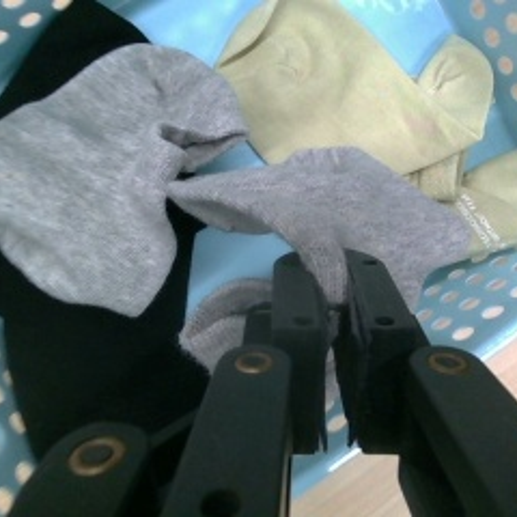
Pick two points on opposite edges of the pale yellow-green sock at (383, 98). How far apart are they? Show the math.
Real size ≈ 13.0 cm
Edge pixels: (218, 64), (483, 119)
Apparent size = √((483 − 218)² + (119 − 64)²) = 271 px
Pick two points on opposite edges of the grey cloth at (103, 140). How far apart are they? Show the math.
Real size ≈ 10.2 cm
Edge pixels: (28, 277), (156, 46)
Apparent size = √((156 − 28)² + (277 − 46)²) = 264 px
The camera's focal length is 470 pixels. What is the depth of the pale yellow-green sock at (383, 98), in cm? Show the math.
Depth = focal length × real size / apparent size = 470 × 13.0 / 271 = 22.5 cm
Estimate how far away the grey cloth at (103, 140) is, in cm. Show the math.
Depth = focal length × real size / apparent size = 470 × 10.2 / 264 = 18.2 cm
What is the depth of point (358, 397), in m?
0.08
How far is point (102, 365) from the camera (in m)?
0.21
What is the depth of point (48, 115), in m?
0.18
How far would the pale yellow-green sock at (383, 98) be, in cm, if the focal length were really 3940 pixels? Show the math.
Depth = focal length × real size / apparent size = 3940 × 13.0 / 271 = 189.0 cm
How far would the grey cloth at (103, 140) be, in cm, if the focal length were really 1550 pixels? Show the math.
Depth = focal length × real size / apparent size = 1550 × 10.2 / 264 = 59.9 cm
